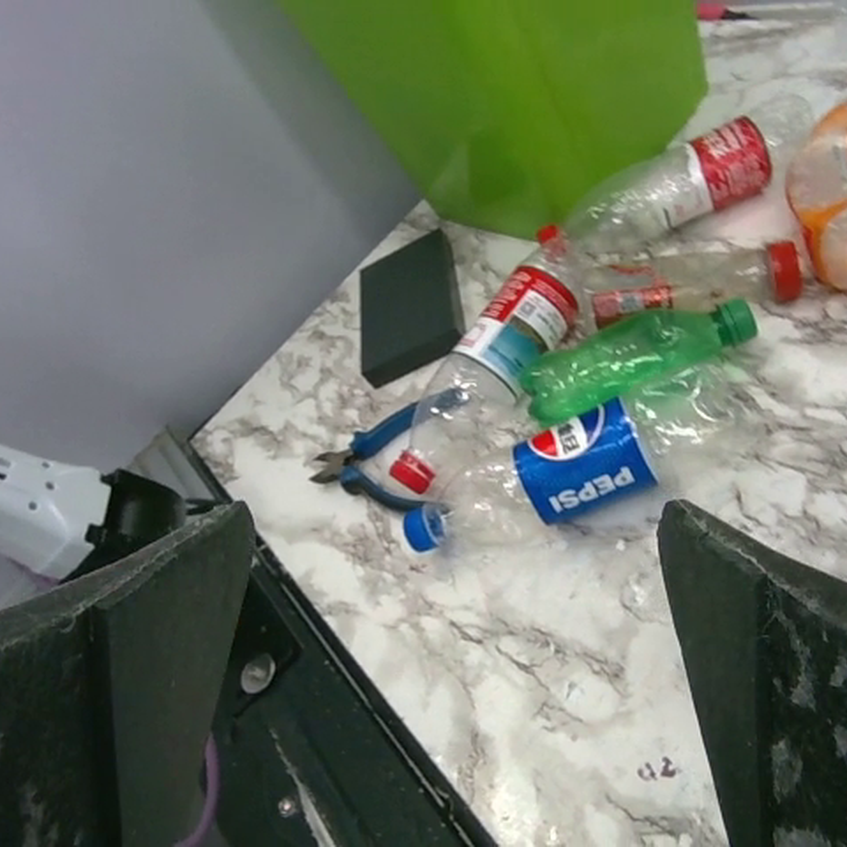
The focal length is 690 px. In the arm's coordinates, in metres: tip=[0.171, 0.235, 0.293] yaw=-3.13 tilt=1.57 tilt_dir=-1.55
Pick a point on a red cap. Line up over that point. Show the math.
Red cap: pixel (782, 251)
Spot straight below the gripper: (721, 789)
Error right in the picture ≈ 0.120 m
Error up in the picture ≈ 0.308 m
Picture right, in the arm's axes = (cos(yaw), sin(yaw)) = (cos(-3.13), sin(-3.13)) = (-1.000, -0.012)
Picture up, in the arm's axes = (-sin(yaw), cos(yaw)) = (0.012, -1.000)
Move = error right × picture right + error up × picture up = 0.120 × (-1.000, -0.012) + 0.308 × (0.012, -1.000) = (-0.116, -0.309) m
Goal = tip + move = (0.171, 0.235) + (-0.116, -0.309) = (0.055, -0.074) m
Length of the move = √((-0.116)² + (-0.309)²) = 0.330 m
Already lined up (within 0.02 m)? 0.330 ≥ 0.02, so no
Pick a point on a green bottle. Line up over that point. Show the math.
Green bottle: pixel (657, 343)
Spot straight below the gripper: (721, 789)
Error right in the picture ≈ 0.027 m (as if seen from straight overhead; perspective puts the point's pixel left of the landing spot)
Error up in the picture ≈ 0.252 m
Picture right, in the arm's axes = (cos(yaw), sin(yaw)) = (cos(-3.13), sin(-3.13)) = (-1.000, -0.012)
Picture up, in the arm's axes = (-sin(yaw), cos(yaw)) = (0.012, -1.000)
Move = error right × picture right + error up × picture up = 0.027 × (-1.000, -0.012) + 0.252 × (0.012, -1.000) = (-0.024, -0.252) m
Goal = tip + move = (0.171, 0.235) + (-0.024, -0.252) = (0.147, -0.017) m
Length of the move = √((-0.024)² + (-0.252)²) = 0.253 m
Already lined up (within 0.02 m)? 0.253 ≥ 0.02, so no
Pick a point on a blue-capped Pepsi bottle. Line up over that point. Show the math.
Blue-capped Pepsi bottle: pixel (613, 450)
Spot straight below the gripper: (721, 789)
Error right in the picture ≈ -0.014 m
Error up in the picture ≈ 0.178 m
Picture right, in the arm's axes = (cos(yaw), sin(yaw)) = (cos(-3.13), sin(-3.13)) = (-1.000, -0.012)
Picture up, in the arm's axes = (-sin(yaw), cos(yaw)) = (0.012, -1.000)
Move = error right × picture right + error up × picture up = -0.014 × (-1.000, -0.012) + 0.178 × (0.012, -1.000) = (0.016, -0.178) m
Goal = tip + move = (0.171, 0.235) + (0.016, -0.178) = (0.187, 0.057) m
Length of the move = √(0.016² + (-0.178)²) = 0.179 m
Already lined up (within 0.02 m)? 0.179 ≥ 0.02, so no
